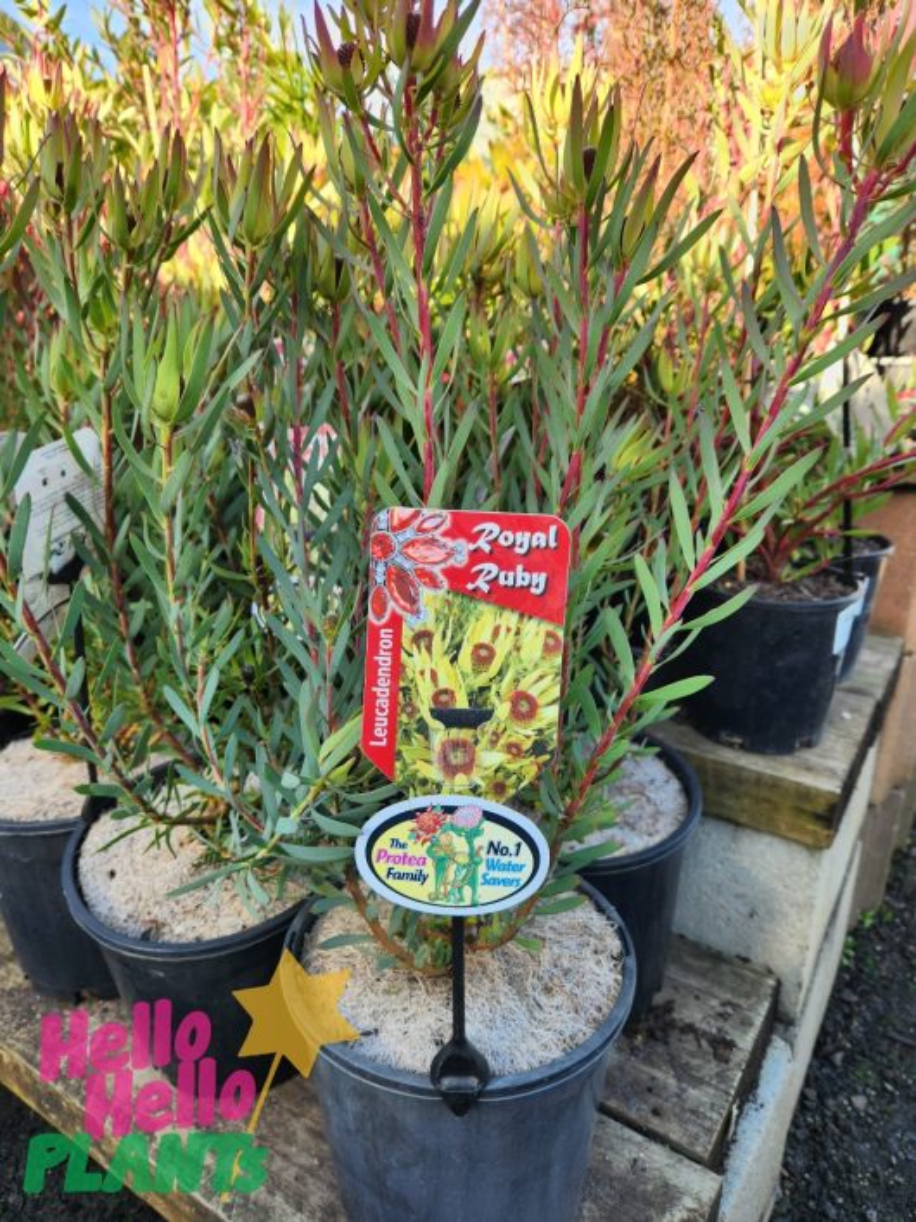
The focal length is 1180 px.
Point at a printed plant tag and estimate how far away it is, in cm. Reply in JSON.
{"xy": [464, 647], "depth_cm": 54.7}
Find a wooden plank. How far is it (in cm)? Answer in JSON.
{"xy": [804, 773], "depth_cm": 90.3}
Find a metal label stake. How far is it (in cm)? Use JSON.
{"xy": [458, 1051], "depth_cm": 58.1}
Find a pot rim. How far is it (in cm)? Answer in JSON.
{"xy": [500, 1082], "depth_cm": 58.7}
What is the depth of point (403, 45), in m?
0.47
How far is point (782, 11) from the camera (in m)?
0.61
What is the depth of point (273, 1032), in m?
0.65
